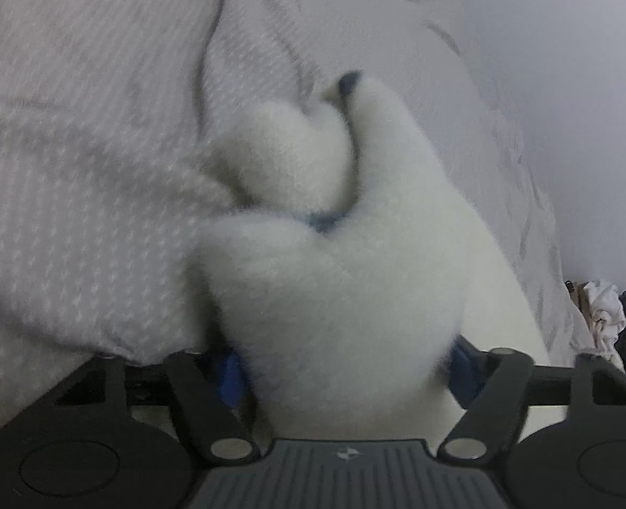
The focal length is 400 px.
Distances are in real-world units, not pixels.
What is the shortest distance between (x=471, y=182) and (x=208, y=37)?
345mm

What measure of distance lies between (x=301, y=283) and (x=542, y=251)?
66.1cm

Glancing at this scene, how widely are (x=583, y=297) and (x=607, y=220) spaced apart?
0.876 feet

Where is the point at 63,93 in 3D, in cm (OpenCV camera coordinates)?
(-12.5, -7.7, 15.7)

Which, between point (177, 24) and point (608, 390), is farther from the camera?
point (177, 24)

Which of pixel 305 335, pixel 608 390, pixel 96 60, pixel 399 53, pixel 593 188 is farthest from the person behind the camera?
pixel 593 188

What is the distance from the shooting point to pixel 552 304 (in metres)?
0.61

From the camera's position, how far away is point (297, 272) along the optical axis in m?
0.11

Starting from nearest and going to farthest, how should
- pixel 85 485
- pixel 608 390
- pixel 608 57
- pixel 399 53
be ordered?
1. pixel 85 485
2. pixel 608 390
3. pixel 399 53
4. pixel 608 57

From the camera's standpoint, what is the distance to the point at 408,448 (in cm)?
6.2

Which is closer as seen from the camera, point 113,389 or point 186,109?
point 113,389

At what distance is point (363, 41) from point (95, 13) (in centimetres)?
27.0

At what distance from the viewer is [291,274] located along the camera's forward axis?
10.9 cm

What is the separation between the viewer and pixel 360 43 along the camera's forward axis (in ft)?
1.17

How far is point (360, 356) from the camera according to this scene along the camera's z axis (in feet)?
0.36

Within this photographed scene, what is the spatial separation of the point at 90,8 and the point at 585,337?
967 millimetres

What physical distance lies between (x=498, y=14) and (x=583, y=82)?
29.8cm

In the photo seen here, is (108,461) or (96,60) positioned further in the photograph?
(96,60)

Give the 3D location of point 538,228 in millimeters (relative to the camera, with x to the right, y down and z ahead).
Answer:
(412, -45, 646)

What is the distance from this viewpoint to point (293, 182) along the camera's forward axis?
0.12 meters

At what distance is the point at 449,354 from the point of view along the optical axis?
0.12 meters

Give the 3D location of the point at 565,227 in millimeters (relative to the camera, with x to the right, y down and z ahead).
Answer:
(773, -78, 1046)

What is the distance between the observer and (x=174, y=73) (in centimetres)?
20.8
